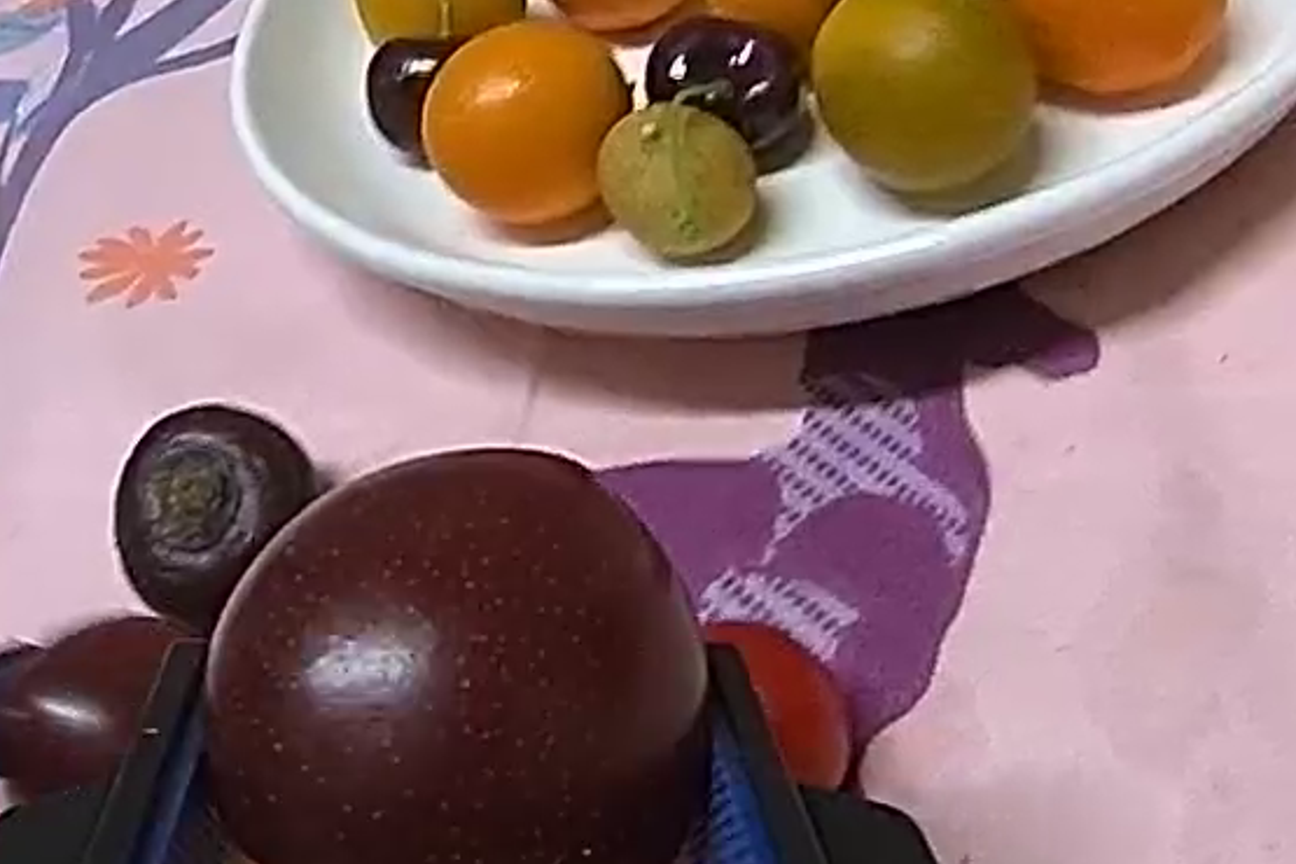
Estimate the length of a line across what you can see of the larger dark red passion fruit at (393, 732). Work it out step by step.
Real size ≈ 3.8 cm
Edges: (208, 732), (708, 732)
Size in pixels = 708 − 208 = 500 px
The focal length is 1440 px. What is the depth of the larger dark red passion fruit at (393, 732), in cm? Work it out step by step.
Depth = focal length × real size / size in pixels = 1440 × 3.8 / 500 = 10.9 cm
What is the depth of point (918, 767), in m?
0.174
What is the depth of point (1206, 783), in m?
0.154
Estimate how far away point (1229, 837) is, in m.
0.147
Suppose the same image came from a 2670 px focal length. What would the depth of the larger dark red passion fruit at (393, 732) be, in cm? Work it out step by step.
Depth = focal length × real size / size in pixels = 2670 × 3.8 / 500 = 20.3 cm
